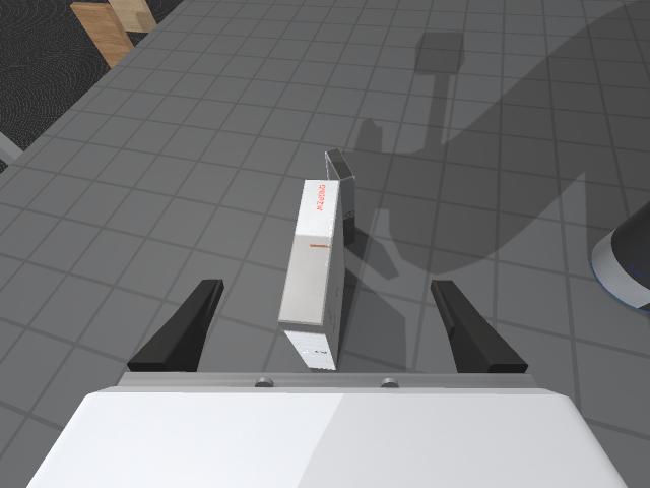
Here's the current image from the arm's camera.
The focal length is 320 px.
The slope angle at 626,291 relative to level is 90°.
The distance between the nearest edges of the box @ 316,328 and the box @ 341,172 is 2 cm.
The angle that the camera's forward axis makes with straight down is 32°.
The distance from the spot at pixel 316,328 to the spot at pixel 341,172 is 11 cm.
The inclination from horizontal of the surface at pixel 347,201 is 90°.
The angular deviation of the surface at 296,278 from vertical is 90°.
